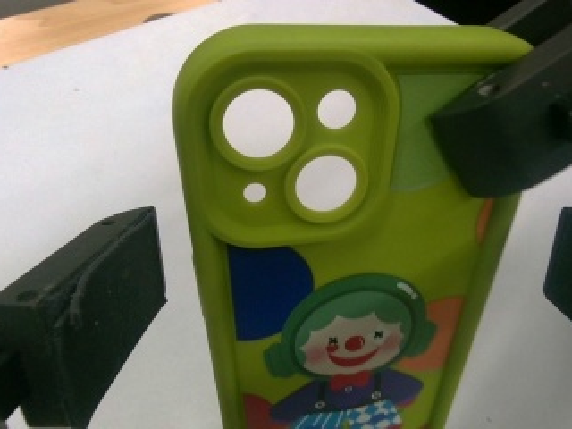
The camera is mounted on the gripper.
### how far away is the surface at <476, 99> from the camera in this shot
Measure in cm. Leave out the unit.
7.0

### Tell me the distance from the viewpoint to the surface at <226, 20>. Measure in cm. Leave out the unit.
37.7

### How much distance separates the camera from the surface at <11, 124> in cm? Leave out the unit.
26.8

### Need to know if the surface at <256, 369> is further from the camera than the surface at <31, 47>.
no

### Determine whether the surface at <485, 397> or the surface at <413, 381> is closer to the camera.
surface at <413, 381>

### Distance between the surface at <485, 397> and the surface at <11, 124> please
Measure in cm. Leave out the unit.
33.2

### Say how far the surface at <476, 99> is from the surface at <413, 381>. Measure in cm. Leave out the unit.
9.2

